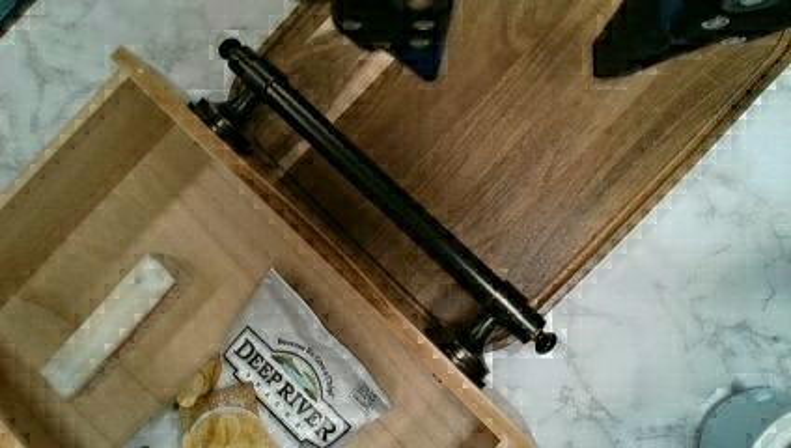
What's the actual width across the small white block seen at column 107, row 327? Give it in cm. 3.0 cm
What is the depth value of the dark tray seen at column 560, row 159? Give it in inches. 17.3 in
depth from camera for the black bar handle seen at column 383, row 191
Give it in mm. 380 mm
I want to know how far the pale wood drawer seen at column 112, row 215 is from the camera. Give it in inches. 17.8 in
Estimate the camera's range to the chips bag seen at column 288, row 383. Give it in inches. 15.6 in
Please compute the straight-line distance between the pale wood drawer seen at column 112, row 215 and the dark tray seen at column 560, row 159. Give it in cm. 35.0 cm
